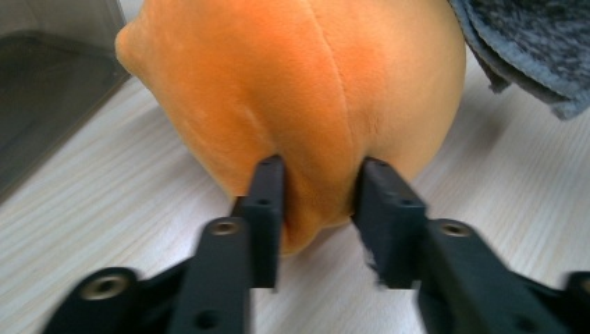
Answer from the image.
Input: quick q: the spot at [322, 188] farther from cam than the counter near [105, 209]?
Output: no
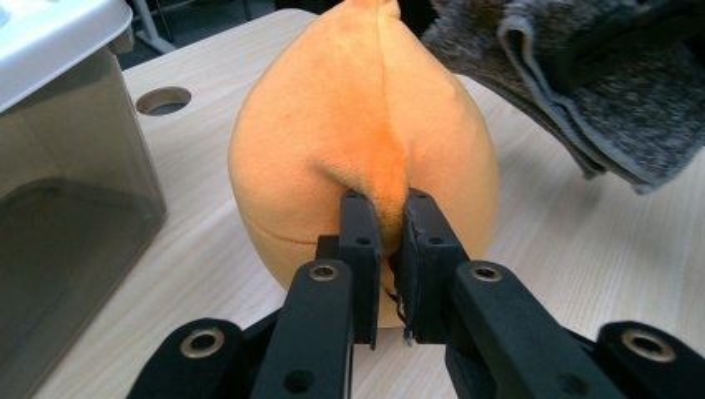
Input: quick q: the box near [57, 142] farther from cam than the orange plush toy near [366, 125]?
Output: yes
